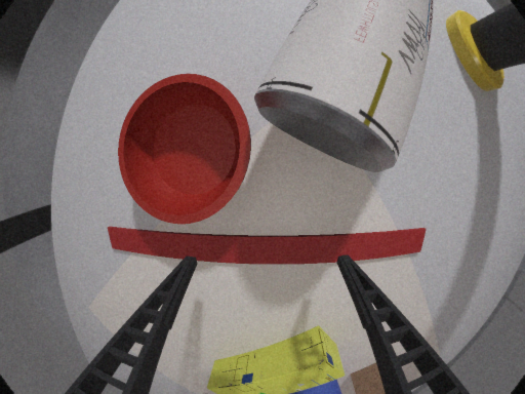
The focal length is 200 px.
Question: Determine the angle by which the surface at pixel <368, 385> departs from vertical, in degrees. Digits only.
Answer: 0

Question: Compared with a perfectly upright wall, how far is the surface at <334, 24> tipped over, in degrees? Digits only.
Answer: 60

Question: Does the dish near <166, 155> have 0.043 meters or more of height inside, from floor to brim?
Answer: Nope

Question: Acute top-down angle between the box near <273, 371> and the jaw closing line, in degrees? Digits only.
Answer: 35

